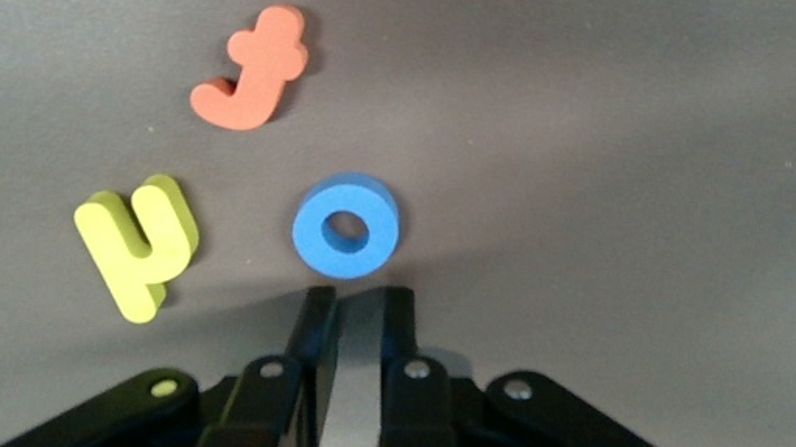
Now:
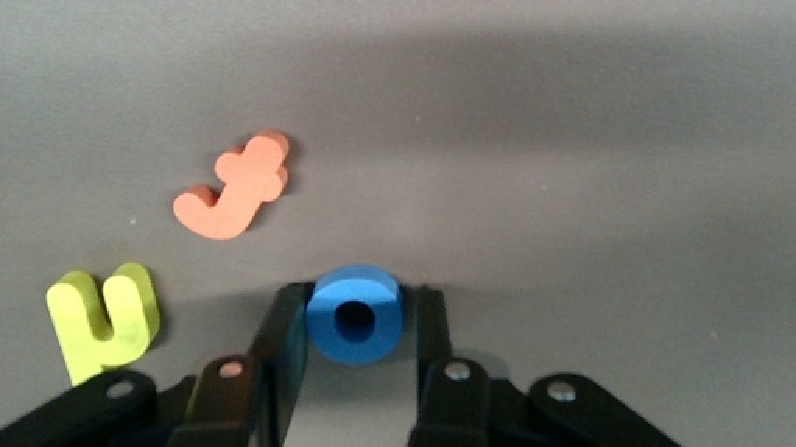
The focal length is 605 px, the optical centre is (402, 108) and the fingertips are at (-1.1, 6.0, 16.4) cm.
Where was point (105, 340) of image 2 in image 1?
[144, 257]
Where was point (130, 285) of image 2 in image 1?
[160, 195]
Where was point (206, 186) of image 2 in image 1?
[221, 78]
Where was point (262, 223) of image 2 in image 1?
[288, 108]
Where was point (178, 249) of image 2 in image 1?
[204, 151]
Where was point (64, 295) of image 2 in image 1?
[93, 217]
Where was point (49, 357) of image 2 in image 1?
[90, 286]
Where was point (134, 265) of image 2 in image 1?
[161, 176]
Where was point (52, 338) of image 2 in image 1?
[89, 265]
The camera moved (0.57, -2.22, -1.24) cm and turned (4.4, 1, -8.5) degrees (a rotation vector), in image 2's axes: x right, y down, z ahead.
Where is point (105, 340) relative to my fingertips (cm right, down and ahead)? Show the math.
In image 1: (144, 257)
Lens distortion: small
With the camera's turn undone = (144, 257) rotated by (-4.4, -1, 8.5) degrees = (103, 266)
Disparity in y = 266 − 340 = -74 px
Pixels from centre = 266 − 108 = 158 px
Depth = (focal length × move down − pixels from centre × move ahead) ÷ disparity = (605 × (-2.22) − 158 × (-1.24)) ÷ (-74) = (-1343.1 − (-195.92)) ÷ (-74) = -1147.18 ÷ (-74) = 15.5 cm
Right of the camera ≈ -7.8 cm
Down from the camera ≈ 6.0 cm
Offset = (right, down, depth) − fingertips = (-7.8, 6.0, 15.5) − (-1.1, 6.0, 16.4) = (-6.7, 0.0, -0.9) cm
Is that point where the fingertips would close? no
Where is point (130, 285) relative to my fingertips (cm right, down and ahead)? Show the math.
In image 1: (160, 195)
Lens distortion: small
With the camera's turn undone = (160, 195) rotated by (-4.4, -1, 8.5) degrees = (131, 205)
Disparity in y = 205 − 285 = -80 px
Pixels from centre = 205 − 108 = 97 px
Depth = (focal length × move down − pixels from centre × move ahead) ÷ disparity = (605 × (-2.22) − 97 × (-1.24)) ÷ (-80) = (-1343.1 − (-120.28)) ÷ (-80) = -1222.82 ÷ (-80) = 15.3 cm
Right of the camera = (x − centre x) × depth ÷ focal length = (130 − 402) × 15.3 ÷ 605 = -6.9 cm
Down from the camera = (y − centre y) × depth ÷ focal length = (285 − 108) × 15.3 ÷ 605 = 4.5 cm
Offset = (right, down, depth) − fingertips = (-6.9, 4.5, 15.3) − (-1.1, 6.0, 16.4) = (-5.8, -1.5, -1.1) cm
Is that point where the fingertips would close? no
